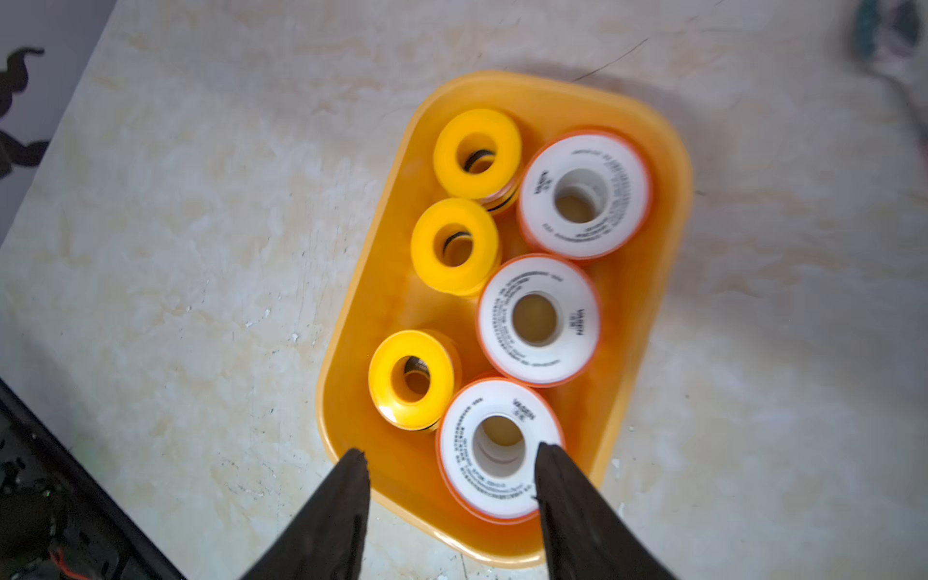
How far is the all-yellow roll at (452, 222) from the fingertips, broken down into sideways, up-down and forward-back?

0.002 metres left / 0.024 metres up / 0.146 metres forward

Which side would I find the shallow yellow-orange plastic storage box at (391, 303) on relative to my fingers, left or right?

Left

How far apart are the jaw tips and the yellow roll at (413, 373)?

~0.138 metres

Determine if the end effector, advanced 0.06 metres along its pointing direction, would still be short of the shallow yellow-orange plastic storage box. (yes/no)

Yes

